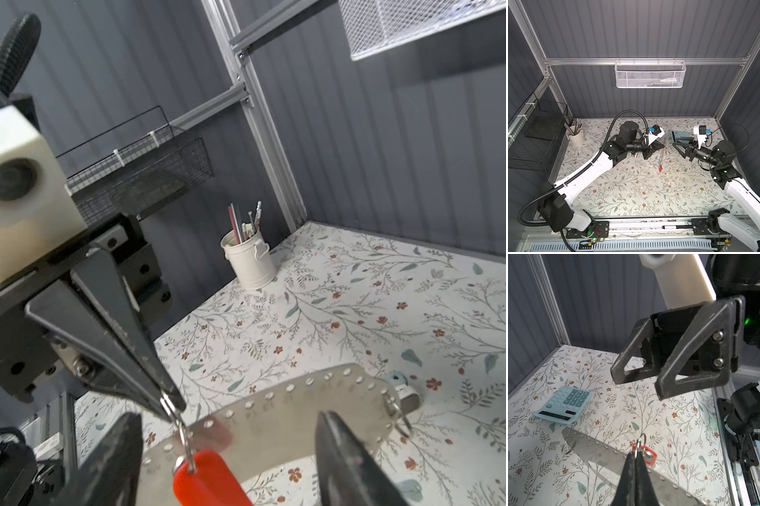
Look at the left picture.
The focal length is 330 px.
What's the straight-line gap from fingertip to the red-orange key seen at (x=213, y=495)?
56 mm.
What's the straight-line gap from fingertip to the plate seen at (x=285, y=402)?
56 mm.
